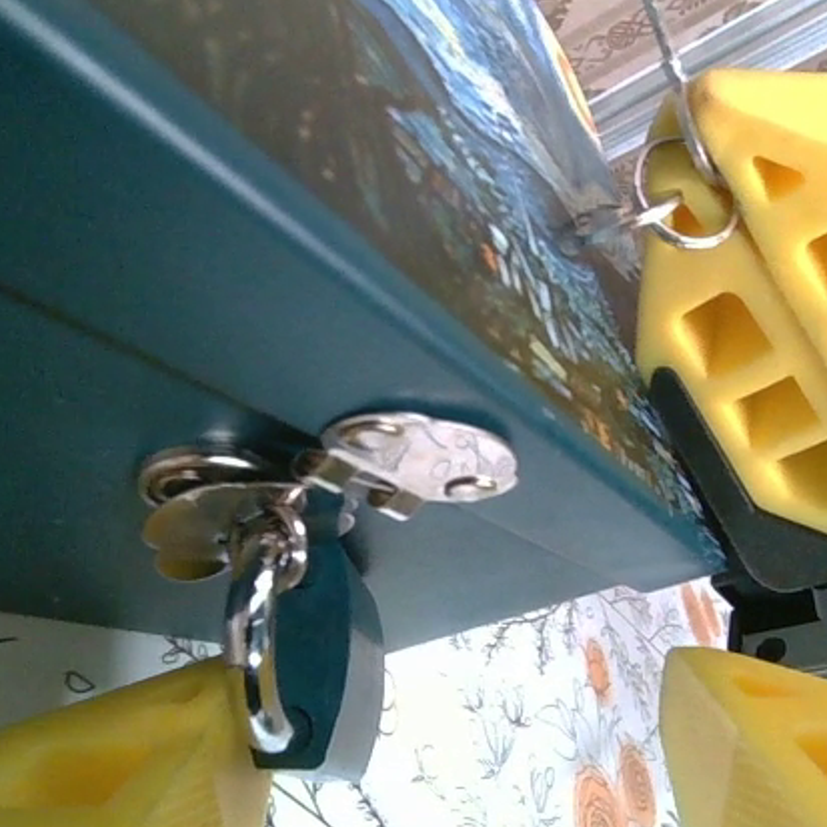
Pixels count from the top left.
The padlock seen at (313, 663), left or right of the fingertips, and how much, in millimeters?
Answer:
17 millimeters to the left, roughly.
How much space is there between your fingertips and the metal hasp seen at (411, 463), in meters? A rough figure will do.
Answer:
0.04 meters, roughly.
